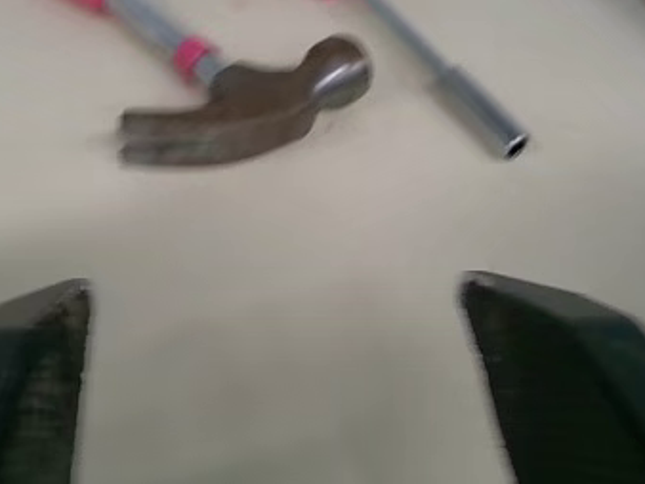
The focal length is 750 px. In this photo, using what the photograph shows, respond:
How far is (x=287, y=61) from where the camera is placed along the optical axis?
0.217m

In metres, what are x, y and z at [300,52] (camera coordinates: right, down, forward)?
(-0.007, -0.056, 0.221)

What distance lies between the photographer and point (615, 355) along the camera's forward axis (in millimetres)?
77

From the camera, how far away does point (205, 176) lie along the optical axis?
182 mm

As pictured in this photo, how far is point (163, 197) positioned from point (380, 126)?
66 mm

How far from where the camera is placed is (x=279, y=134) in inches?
7.48

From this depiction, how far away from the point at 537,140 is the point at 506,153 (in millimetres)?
15

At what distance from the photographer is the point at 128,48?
20.8 cm

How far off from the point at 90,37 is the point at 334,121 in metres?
0.075

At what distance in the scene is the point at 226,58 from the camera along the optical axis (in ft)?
0.698

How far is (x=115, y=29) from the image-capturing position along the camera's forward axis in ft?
0.695

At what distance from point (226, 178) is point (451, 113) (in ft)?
0.234

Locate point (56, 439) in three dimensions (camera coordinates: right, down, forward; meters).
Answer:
(-0.028, 0.021, 0.075)

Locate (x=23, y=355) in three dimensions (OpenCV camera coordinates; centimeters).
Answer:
(-2.8, 1.1, 6.9)

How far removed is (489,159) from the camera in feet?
0.684

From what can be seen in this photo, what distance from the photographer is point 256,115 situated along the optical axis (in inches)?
7.27
